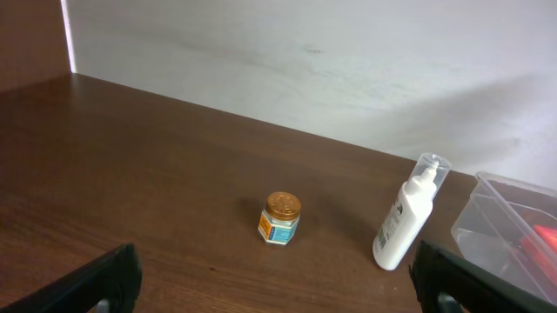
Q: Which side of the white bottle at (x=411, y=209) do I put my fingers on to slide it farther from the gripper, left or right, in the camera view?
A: left
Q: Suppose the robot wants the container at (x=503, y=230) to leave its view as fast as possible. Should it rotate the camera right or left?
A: left
